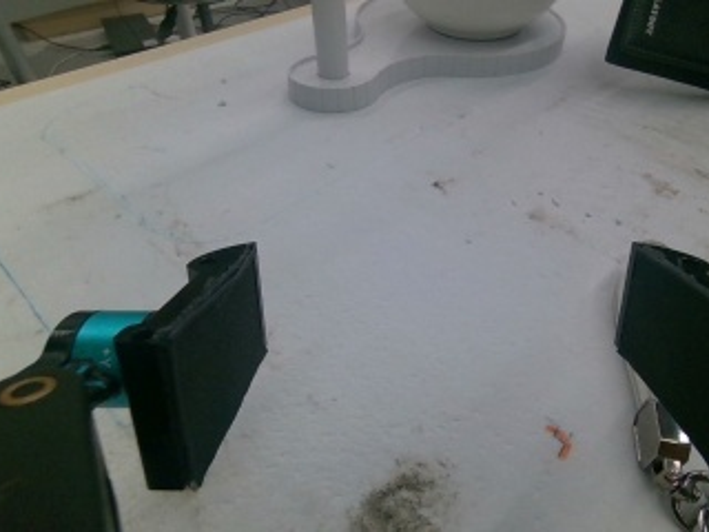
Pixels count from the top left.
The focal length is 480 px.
**I'm wondering how far pixel (388,448) is from pixel (692,437). (in inches) Round it.**
3 inches.

**Camera distance of pixel (388,448)?
[1] 2 inches
[2] 3 inches
[3] 11 inches
[4] 6 inches**
[4]

**What's the z-distance of pixel (251,202) from the camera?
[1] 9 inches
[2] 5 inches**
[1]

**Which one's further back, pixel (313,249) or pixel (537,464)?
[1] pixel (313,249)
[2] pixel (537,464)**
[1]

**Tell me the distance from the viewpoint to pixel (269,227).
[1] 9 inches
[2] 4 inches
[3] 2 inches
[4] 1 inch**
[1]

